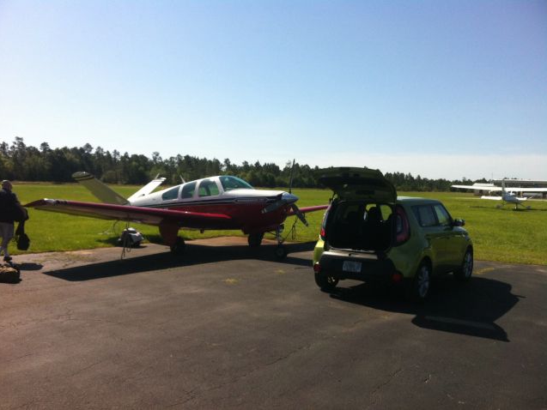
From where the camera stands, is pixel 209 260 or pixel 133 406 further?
pixel 209 260

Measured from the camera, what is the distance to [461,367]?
167 inches

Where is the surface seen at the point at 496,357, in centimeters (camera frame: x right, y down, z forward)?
(250, 171, 455)

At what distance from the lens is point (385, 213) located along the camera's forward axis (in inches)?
857

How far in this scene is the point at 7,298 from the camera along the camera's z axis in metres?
6.67

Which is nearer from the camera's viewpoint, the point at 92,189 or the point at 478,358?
the point at 478,358

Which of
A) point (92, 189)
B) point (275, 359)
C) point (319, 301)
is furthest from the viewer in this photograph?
point (92, 189)

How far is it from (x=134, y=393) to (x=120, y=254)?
8.78 meters

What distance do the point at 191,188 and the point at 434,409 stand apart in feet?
36.0

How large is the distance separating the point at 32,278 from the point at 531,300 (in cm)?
952

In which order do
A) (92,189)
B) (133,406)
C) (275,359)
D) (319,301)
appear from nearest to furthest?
(133,406), (275,359), (319,301), (92,189)

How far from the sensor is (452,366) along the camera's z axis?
14.0 feet

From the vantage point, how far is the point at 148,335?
16.4ft

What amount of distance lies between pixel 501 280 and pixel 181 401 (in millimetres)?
8003

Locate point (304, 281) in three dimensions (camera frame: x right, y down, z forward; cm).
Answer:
(64, 159, 838)

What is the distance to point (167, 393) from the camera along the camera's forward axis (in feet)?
11.6

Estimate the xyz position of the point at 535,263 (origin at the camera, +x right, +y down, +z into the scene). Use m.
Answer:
(7.48, 1.68, 11.61)

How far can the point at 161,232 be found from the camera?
1200cm

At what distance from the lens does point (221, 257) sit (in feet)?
37.7

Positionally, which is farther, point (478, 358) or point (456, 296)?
point (456, 296)

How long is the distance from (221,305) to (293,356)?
2253 millimetres

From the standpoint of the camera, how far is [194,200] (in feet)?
42.9

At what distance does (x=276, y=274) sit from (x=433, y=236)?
3544 millimetres
